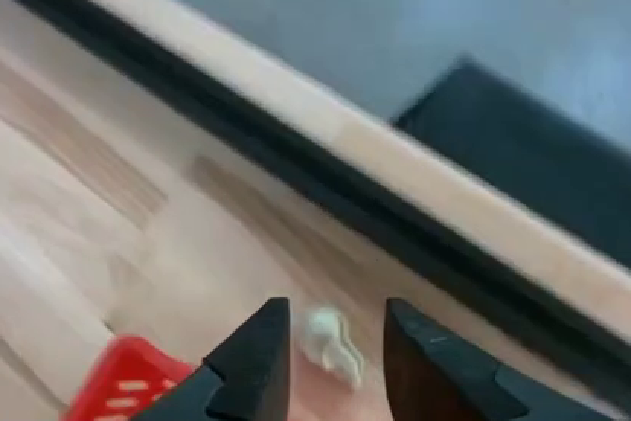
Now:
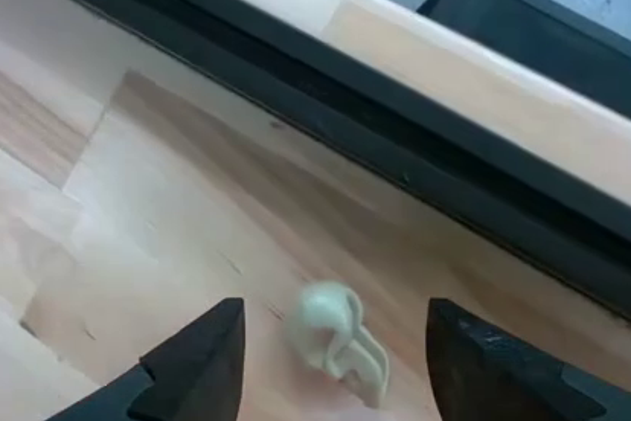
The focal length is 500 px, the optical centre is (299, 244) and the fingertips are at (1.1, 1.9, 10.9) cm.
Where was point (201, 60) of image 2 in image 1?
[249, 151]
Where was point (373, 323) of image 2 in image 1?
[354, 335]
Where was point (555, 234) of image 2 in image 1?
[473, 283]
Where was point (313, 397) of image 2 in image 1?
[310, 383]
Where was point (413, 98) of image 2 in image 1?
[385, 192]
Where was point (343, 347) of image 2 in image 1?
[333, 349]
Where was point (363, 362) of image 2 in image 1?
[346, 360]
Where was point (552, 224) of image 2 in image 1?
[471, 277]
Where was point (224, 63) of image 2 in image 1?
[267, 159]
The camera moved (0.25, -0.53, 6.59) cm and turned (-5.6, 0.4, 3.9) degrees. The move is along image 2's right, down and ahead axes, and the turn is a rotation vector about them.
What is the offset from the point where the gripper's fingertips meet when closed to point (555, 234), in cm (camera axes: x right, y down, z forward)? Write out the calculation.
Same point in image 1: (473, 283)
Lens distortion: small
Without the rotation = (473, 283) rotated by (5.6, -0.4, -3.9) degrees = (469, 222)
Shift in x = 469 − 555 = -86 px
Pixels from centre = 469 − 299 = 170 px
Depth = (focal length × move right − pixels from centre × move ahead) / shift = (500 × 0.25 − 170 × 6.59) / (-86) = (125 − 1120.3) / (-86) = -995.3 / (-86) = 11.6 cm
Right of the camera = (x − centre x) × depth / focal length = (555 − 299) × 11.6 / 500 = 5.9 cm
Down from the camera = (y − centre y) × depth / focal length = (234 − 244) × 11.6 / 500 = -0.2 cm
Offset = (right, down, depth) − fingertips = (5.9, -0.2, 11.6) − (1.1, 1.9, 10.9) = (4.8, -2.1, 0.7) cm
Would the fingertips close on that exact spot? maybe
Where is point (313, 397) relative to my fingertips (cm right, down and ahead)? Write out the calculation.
Same point in image 1: (310, 383)
Lens distortion: small
Without the rotation = (310, 383) rotated by (5.6, -0.4, -3.9) degrees = (314, 331)
Shift in y = 331 − 397 = -66 px
Pixels from centre = 331 − 244 = 87 px
Depth = (focal length × move down − pixels from centre × move ahead) / shift = (500 × (-0.53) − 87 × 6.59) / (-66) = (-265 − 573.33) / (-66) = -838.33 / (-66) = 12.7 cm
Right of the camera = (x − centre x) × depth / focal length = (313 − 299) × 12.7 / 500 = 0.4 cm
Down from the camera = (y − centre y) × depth / focal length = (397 − 244) × 12.7 / 500 = 3.9 cm
Offset = (right, down, depth) − fingertips = (0.4, 3.9, 12.7) − (1.1, 1.9, 10.9) = (-0.7, 2.0, 1.8) cm
Would the fingertips close on that exact spot? no
